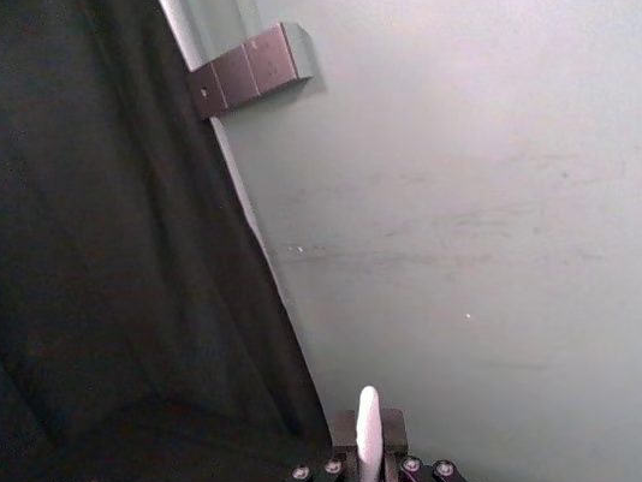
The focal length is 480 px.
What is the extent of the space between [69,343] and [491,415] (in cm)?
74.2

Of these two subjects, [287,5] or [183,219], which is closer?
[287,5]

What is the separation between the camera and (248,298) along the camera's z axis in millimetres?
971

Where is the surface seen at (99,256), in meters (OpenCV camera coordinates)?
(-0.387, 0.027, 0.835)

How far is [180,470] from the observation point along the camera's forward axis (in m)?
0.659

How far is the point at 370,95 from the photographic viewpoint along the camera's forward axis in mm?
709

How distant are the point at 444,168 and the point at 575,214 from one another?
187 mm

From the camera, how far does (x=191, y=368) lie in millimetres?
940

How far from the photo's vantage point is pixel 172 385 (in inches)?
36.40

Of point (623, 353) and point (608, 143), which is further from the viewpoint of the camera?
point (623, 353)

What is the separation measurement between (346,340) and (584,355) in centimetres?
43.6

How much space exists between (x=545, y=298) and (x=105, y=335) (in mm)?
739

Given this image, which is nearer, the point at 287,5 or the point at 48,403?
the point at 287,5

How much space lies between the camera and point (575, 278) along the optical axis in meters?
0.640

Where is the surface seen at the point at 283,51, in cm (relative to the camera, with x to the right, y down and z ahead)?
(-5.7, -28.9, 72.3)

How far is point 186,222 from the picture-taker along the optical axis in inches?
35.48

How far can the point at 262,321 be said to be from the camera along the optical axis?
983mm
